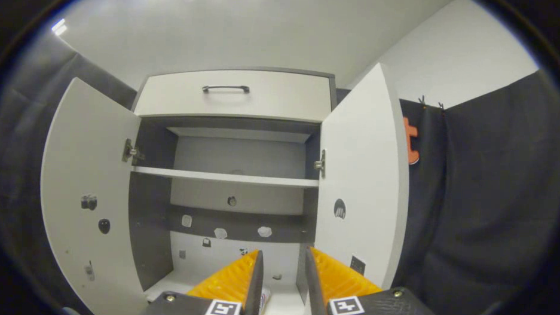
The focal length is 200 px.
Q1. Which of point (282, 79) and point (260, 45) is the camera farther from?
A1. point (260, 45)

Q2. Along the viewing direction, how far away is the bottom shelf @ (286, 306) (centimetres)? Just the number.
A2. 42.5

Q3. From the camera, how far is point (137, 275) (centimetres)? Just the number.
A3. 32.4

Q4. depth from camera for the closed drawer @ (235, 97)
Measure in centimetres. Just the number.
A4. 42.7

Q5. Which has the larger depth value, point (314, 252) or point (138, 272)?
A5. point (138, 272)

